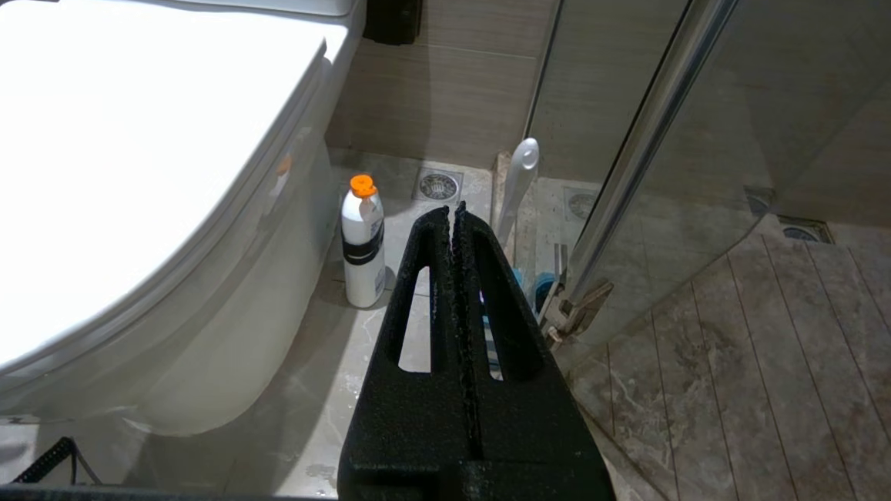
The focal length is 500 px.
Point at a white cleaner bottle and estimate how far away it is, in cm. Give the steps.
Pixel: (363, 242)
Edges: (342, 241), (382, 240)
Span in pixels = √((382 − 342)² + (241 − 240)²) = 40 px
True span ≈ 5.7 cm
Distance = focal length × true span ÷ span in pixels = 500 × 5.7 ÷ 40 = 71.2 cm
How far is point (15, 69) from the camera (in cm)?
48.5
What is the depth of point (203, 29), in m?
0.533
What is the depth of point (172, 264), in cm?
36.1
